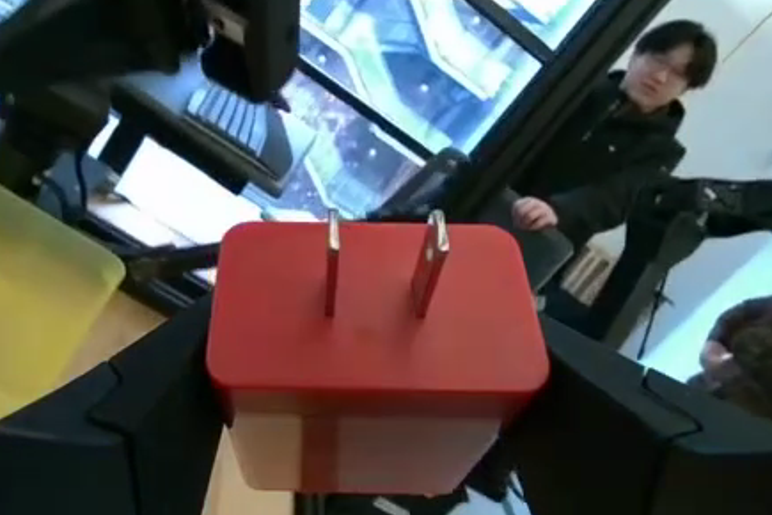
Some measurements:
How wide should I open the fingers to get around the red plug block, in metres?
roughly 0.046 meters

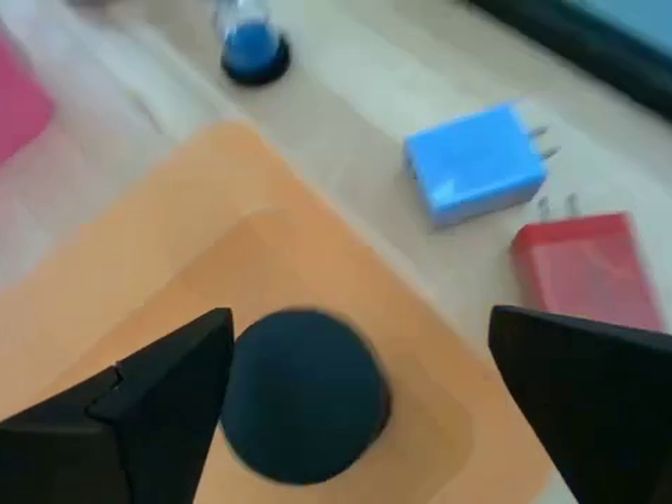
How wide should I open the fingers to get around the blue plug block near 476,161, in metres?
roughly 0.058 meters

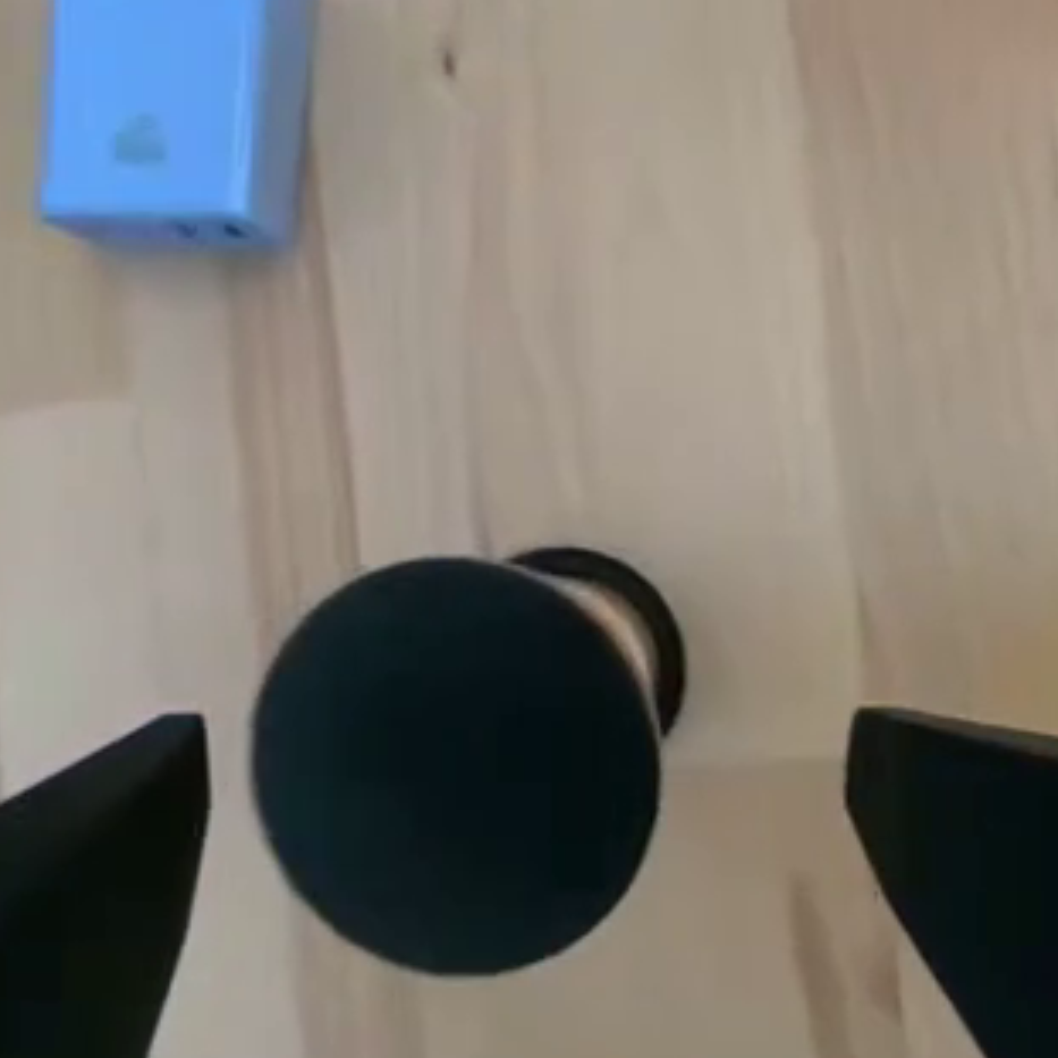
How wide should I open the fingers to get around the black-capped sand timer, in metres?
roughly 0.040 meters

